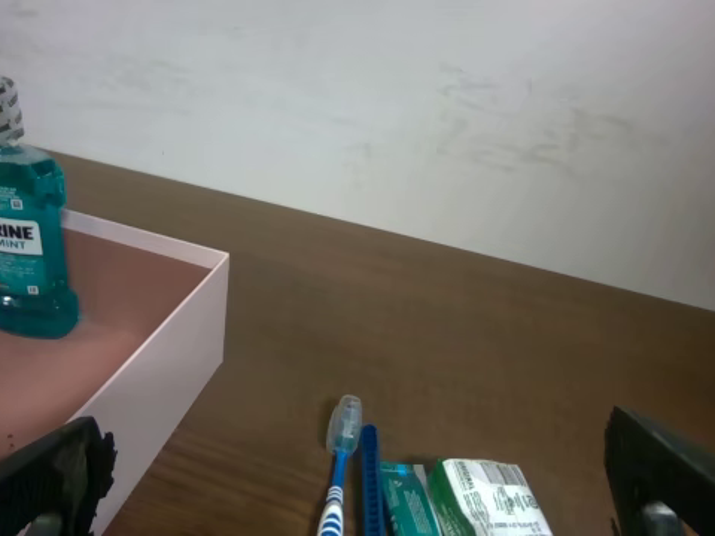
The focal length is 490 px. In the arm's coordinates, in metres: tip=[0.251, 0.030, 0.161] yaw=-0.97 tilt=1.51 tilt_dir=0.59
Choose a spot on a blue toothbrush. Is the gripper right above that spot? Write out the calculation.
Blue toothbrush: at (340, 465)
Where the gripper would land: below the image
Error right in the image ≈ 0.031 m
Error up in the image ≈ 0.134 m
Image right, in the arm's axes = (cos(yaw), sin(yaw)) = (cos(-0.97), sin(-0.97)) = (0.565, -0.825)
Image up, in the arm's axes = (-sin(yaw), cos(yaw)) = (0.825, 0.565)
Move = error right × image right + error up × image up = 0.031 × (0.565, -0.825) + 0.134 × (0.825, 0.565) = (0.128, 0.050) m
Target = tip + move = (0.251, 0.030) + (0.128, 0.050) = (0.379, 0.080) m
Length of the move = √(0.128² + 0.050²) = 0.137 m
Lined up (within 0.02 m)? 0.137 ≥ 0.02, so no
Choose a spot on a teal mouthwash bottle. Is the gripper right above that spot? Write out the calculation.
Teal mouthwash bottle: at (9, 209)
Where the gripper would land: below the image
Error right in the image ≈ -0.193 m
Error up in the image ≈ 0.206 m
Image right, in the arm's axes = (cos(yaw), sin(yaw)) = (cos(-0.97), sin(-0.97)) = (0.565, -0.825)
Image up, in the arm's axes = (-sin(yaw), cos(yaw)) = (0.825, 0.565)
Move = error right × image right + error up × image up = -0.193 × (0.565, -0.825) + 0.206 × (0.825, 0.565) = (0.061, 0.276) m
Target = tip + move = (0.251, 0.030) + (0.061, 0.276) = (0.312, 0.306) m
Length of the move = √(0.061² + 0.276²) = 0.283 m
Lined up (within 0.02 m)? 0.283 ≥ 0.02, so no
